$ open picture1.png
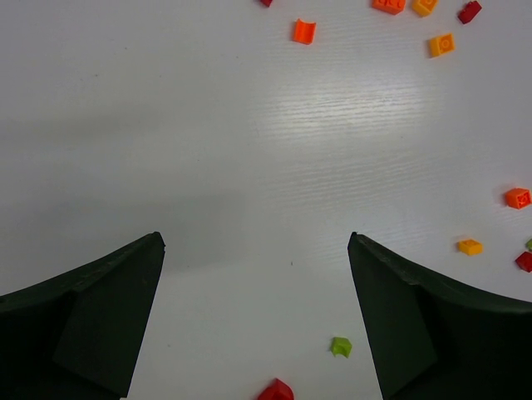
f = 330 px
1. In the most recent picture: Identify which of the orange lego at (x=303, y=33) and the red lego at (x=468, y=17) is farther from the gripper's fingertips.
The red lego.
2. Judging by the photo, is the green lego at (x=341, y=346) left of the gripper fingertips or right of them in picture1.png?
Right.
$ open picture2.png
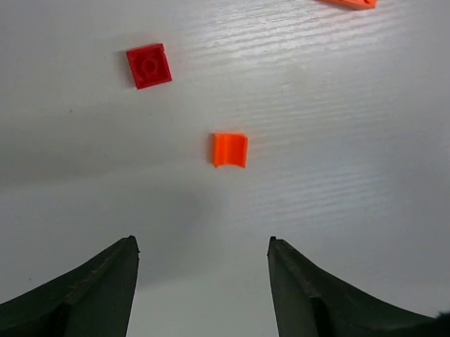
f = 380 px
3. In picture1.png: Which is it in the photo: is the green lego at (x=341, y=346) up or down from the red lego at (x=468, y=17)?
Down.
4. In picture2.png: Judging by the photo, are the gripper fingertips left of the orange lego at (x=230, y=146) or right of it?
Left.
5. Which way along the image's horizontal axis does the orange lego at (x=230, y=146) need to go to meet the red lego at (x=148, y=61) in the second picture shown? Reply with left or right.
Left.
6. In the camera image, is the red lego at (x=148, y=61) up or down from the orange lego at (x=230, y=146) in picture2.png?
Up.
